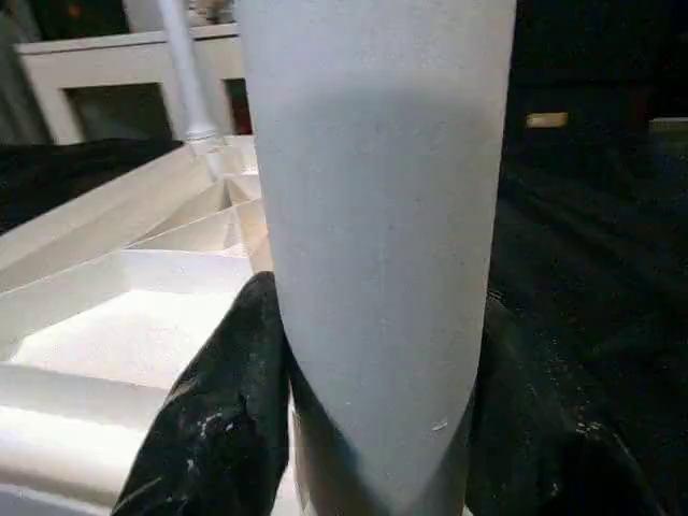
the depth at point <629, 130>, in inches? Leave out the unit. 25.0
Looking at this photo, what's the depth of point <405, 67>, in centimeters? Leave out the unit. 4.9
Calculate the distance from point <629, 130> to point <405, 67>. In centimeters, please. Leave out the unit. 74.5
